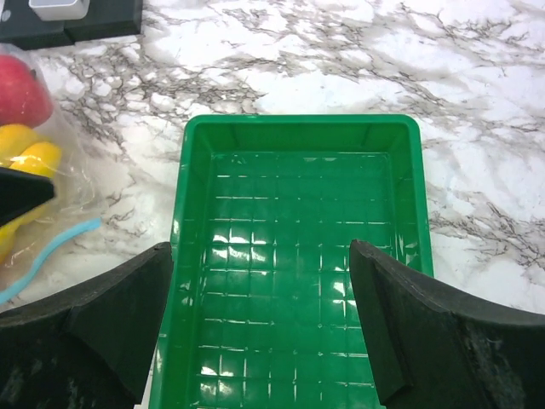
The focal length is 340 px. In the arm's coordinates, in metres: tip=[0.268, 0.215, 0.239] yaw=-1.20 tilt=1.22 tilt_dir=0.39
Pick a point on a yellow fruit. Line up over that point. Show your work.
Yellow fruit: pixel (15, 136)
Where the gripper would land: (284, 297)
Error right in the image ≈ -0.269 m
Error up in the image ≈ 0.156 m
Image right, in the arm's axes = (cos(yaw), sin(yaw)) = (cos(-1.20), sin(-1.20)) = (0.362, -0.932)
Image up, in the arm's axes = (-sin(yaw), cos(yaw)) = (0.932, 0.362)
Move = error right × image right + error up × image up = -0.269 × (0.362, -0.932) + 0.156 × (0.932, 0.362) = (0.048, 0.307) m
Goal = tip + move = (0.268, 0.215) + (0.048, 0.307) = (0.316, 0.522) m
Distance to move = √(0.048² + 0.307²) = 0.311 m
Lined up to begin with (within 0.02 m)? 0.311 ≥ 0.02, so no
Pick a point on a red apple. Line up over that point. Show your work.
Red apple: pixel (25, 100)
Where the gripper would land: (284, 297)
Error right in the image ≈ -0.263 m
Error up in the image ≈ 0.196 m
Image right, in the arm's axes = (cos(yaw), sin(yaw)) = (cos(-1.20), sin(-1.20)) = (0.362, -0.932)
Image up, in the arm's axes = (-sin(yaw), cos(yaw)) = (0.932, 0.362)
Move = error right × image right + error up × image up = -0.263 × (0.362, -0.932) + 0.196 × (0.932, 0.362) = (0.087, 0.316) m
Goal = tip + move = (0.268, 0.215) + (0.087, 0.316) = (0.355, 0.531) m
Distance to move = √(0.087² + 0.316²) = 0.328 m
Lined up to begin with (within 0.02 m)? 0.328 ≥ 0.02, so no
